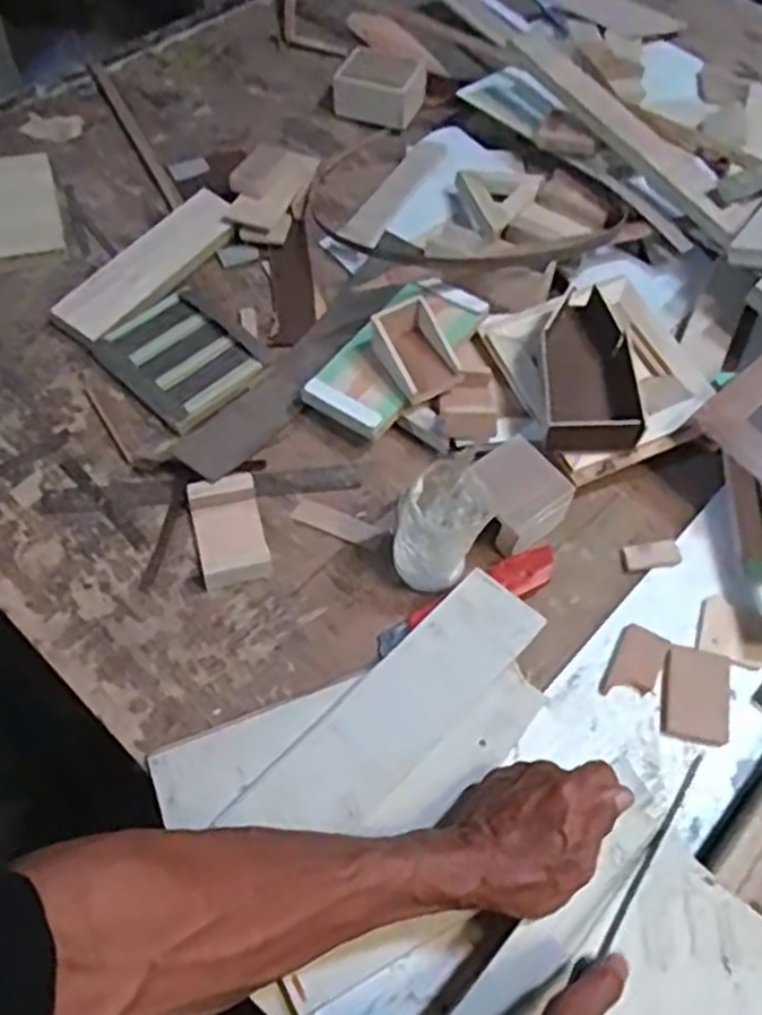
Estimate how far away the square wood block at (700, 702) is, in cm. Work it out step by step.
Endpoints: (695, 648), (695, 743)
True span ≈ 6.8 cm
Span in pixels = 743 − 648 = 95 px
Focal length ≈ 810 px
Depth = focal length × true span ÷ span in pixels = 810 × 6.8 ÷ 95 = 58.0 cm
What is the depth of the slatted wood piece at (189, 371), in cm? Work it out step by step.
Endpoints: (129, 318), (224, 405)
True span ≈ 11.3 cm
Span in pixels = √((224 − 129)² + (405 − 318)²) = 129 px
Depth = focal length × true span ÷ span in pixels = 810 × 11.3 ÷ 129 = 71.0 cm
